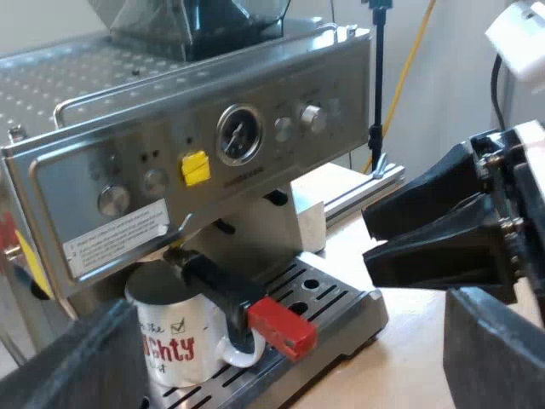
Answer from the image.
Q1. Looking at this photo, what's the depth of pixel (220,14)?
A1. 40.5 cm

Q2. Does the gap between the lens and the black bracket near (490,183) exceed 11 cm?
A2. yes

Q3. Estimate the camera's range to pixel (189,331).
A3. 43.8 cm

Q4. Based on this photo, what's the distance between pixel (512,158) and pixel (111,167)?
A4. 22.4 cm

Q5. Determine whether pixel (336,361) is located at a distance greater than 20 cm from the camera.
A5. yes

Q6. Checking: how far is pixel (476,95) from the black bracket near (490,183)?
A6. 110.7 cm

